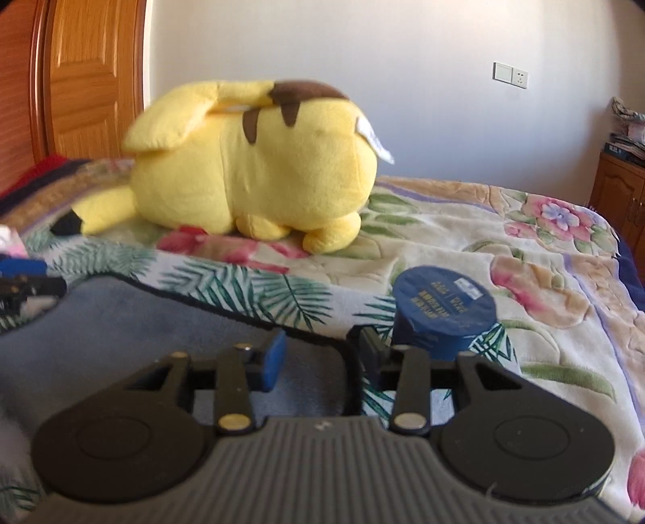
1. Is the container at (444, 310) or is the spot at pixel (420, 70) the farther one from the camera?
The more distant is the spot at pixel (420, 70).
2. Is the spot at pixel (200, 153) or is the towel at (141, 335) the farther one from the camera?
The more distant is the spot at pixel (200, 153).
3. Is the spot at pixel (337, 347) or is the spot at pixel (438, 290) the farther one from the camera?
The more distant is the spot at pixel (337, 347).
